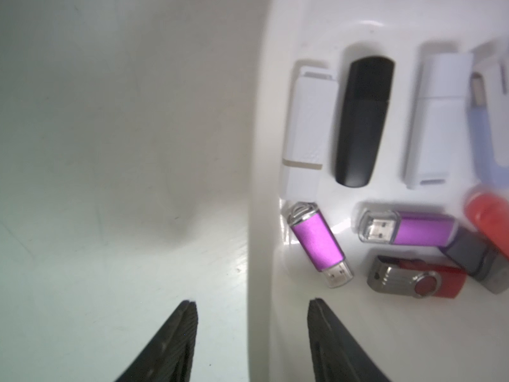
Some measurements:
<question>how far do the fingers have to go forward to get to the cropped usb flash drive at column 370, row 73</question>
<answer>roughly 1.5 inches</answer>
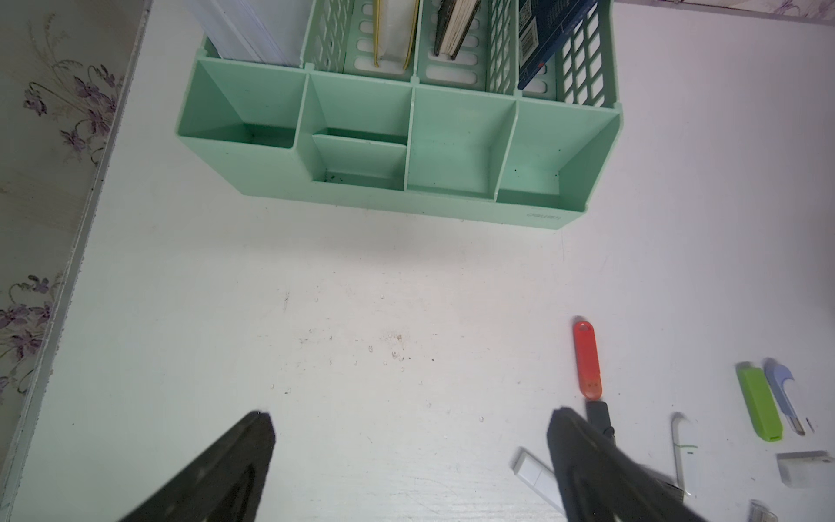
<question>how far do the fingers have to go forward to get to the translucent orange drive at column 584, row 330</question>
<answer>roughly 6.0 inches</answer>
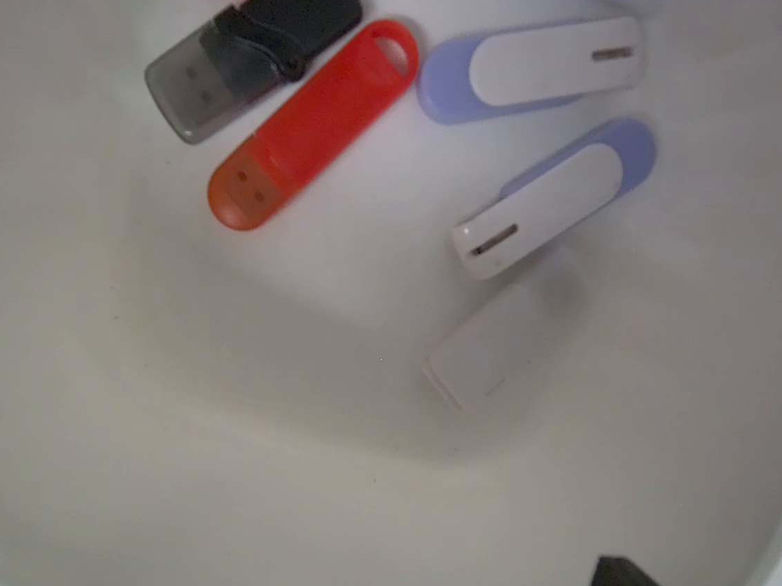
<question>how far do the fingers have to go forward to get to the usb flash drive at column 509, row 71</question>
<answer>roughly 3.0 inches</answer>
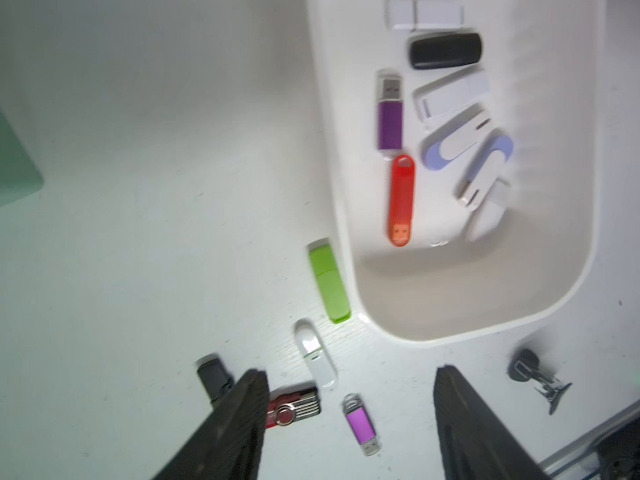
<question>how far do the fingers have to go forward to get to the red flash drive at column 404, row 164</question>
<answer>roughly 5.8 inches</answer>
